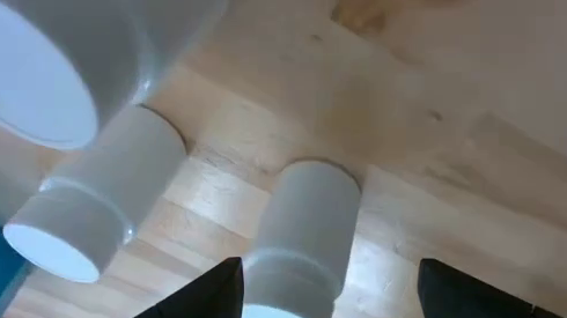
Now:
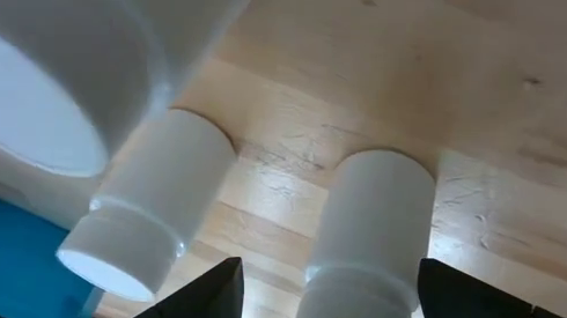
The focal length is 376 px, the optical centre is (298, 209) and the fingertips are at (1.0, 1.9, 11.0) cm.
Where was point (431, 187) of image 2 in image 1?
[357, 197]
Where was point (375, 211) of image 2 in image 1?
[310, 210]
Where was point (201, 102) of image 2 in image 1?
[163, 104]
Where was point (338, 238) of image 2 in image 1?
[282, 231]
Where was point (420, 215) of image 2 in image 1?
[348, 219]
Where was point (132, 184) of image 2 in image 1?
[90, 169]
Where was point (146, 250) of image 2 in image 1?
[98, 232]
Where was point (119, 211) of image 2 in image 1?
[74, 193]
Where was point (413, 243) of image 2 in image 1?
[343, 241]
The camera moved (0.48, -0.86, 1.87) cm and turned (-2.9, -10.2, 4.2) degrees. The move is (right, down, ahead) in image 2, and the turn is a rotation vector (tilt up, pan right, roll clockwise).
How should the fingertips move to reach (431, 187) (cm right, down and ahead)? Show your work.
In image 1: (357, 197)
Lens distortion: small
Without the rotation = (357, 197) rotated by (2.9, 10.2, -4.2) degrees = (427, 170)
Parallax in y = 170 - 187 = -17 px
Pixels from centre = 170 - 209 = -39 px
Depth = (focal length · move down - pixels from centre · move ahead) / parallax = (376 · (-0.86) - (-39) · 1.87) / (-17) = (-323.36 - (-72.93)) / (-17) = -250.43 / (-17) = 14.7 cm
Right of the camera = (x - centre x) · depth / focal length = (431 - 298) · 14.7 / 376 = 5.2 cm
Down from the camera = (y - centre y) · depth / focal length = (187 - 209) · 14.7 / 376 = -0.9 cm
From the fingertips = (right, down, depth) - fingertips = (5.2, -0.9, 14.7) - (1.0, 1.9, 11.0) = (4.2, -2.8, 3.7) cm
Between the fingers? no
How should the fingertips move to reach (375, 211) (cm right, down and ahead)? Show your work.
In image 1: (310, 210)
Lens distortion: small
Without the rotation = (310, 210) rotated by (2.9, 10.2, -4.2) degrees = (377, 187)
Parallax in y = 187 - 211 = -24 px
Pixels from centre = 187 - 209 = -22 px
Depth = (focal length · move down - pixels from centre · move ahead) / parallax = (376 · (-0.86) - (-22) · 1.87) / (-24) = (-323.36 - (-41.14)) / (-24) = -282.22 / (-24) = 11.8 cm
Right of the camera = (x - centre x) · depth / focal length = (375 - 298) · 11.8 / 376 = 2.4 cm
Down from the camera = (y - centre y) · depth / focal length = (211 - 209) · 11.8 / 376 = 0.1 cm
From the fingertips = (right, down, depth) - fingertips = (2.4, 0.1, 11.8) - (1.0, 1.9, 11.0) = (1.4, -1.8, 0.8) cm
Between the fingers? maybe
